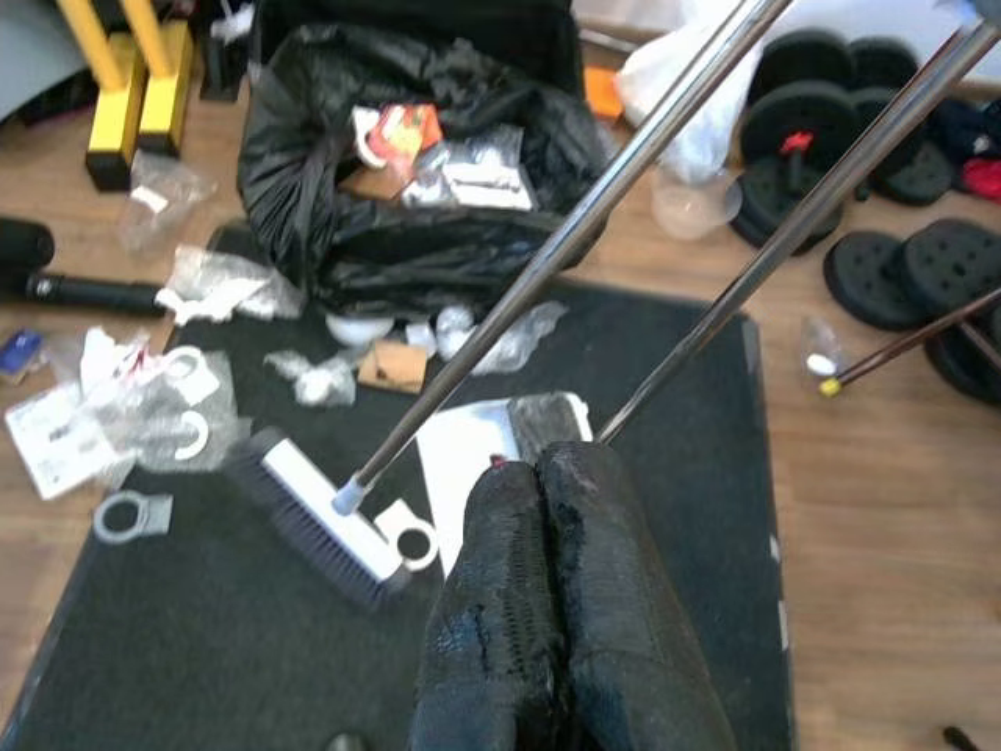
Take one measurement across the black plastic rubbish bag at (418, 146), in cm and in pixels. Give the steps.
Physical span ~ 43.9 cm
Endpoints: (338, 310), (468, 46)
Apparent span = sqrt((468 - 338)**2 + (310 - 46)**2) = 294 px
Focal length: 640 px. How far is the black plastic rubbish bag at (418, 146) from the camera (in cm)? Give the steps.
Distance = focal length * physical span / apparent span = 640 * 43.9 / 294 = 95.6 cm
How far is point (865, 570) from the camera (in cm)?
93.3
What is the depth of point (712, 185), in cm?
119.9
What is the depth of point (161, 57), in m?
1.05
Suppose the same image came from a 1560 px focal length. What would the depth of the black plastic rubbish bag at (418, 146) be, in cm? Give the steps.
Distance = focal length * physical span / apparent span = 1560 * 43.9 / 294 = 232.9 cm
